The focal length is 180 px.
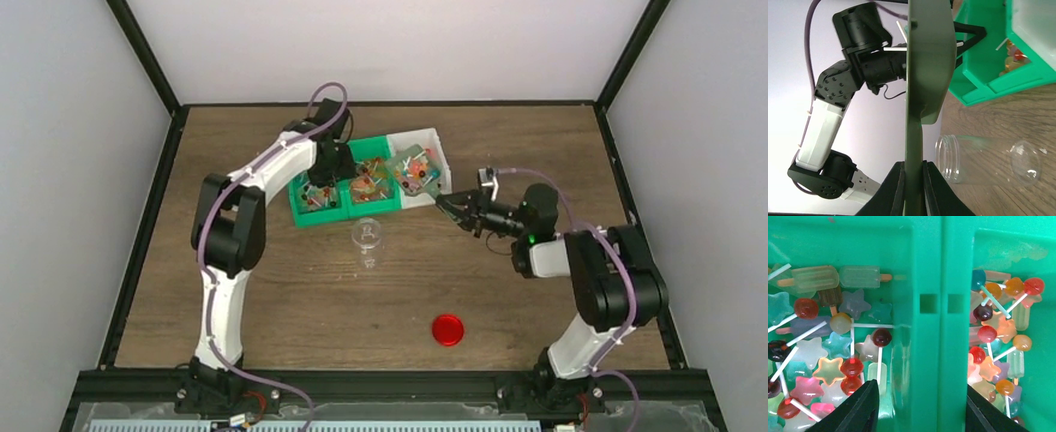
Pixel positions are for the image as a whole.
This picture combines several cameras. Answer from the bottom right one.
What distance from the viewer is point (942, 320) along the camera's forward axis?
0.208ft

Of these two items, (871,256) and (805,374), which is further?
(805,374)

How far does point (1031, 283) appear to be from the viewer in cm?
13.4

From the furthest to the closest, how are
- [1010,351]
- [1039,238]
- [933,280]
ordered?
1. [1010,351]
2. [1039,238]
3. [933,280]

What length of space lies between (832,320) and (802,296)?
0.024 m

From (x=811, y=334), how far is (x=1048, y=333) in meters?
0.179

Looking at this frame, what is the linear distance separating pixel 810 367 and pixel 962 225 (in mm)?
125

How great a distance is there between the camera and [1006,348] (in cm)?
15.6

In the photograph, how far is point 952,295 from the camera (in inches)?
2.46

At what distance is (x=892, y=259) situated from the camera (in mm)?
102

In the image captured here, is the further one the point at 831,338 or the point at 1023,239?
the point at 831,338

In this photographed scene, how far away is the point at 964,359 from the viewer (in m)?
0.066

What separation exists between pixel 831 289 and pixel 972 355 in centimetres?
11.4

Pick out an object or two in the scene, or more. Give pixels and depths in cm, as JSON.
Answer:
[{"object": "candies", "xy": [835, 351], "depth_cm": 12.4}, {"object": "green plastic bin", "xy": [941, 328], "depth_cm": 6.4}]

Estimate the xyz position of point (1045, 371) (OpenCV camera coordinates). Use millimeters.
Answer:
(110, 39, 142)

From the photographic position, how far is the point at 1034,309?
14.8 centimetres

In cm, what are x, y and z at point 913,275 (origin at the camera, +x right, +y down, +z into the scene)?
(0.0, -1.7, 6.1)

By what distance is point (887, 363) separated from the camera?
0.444 feet
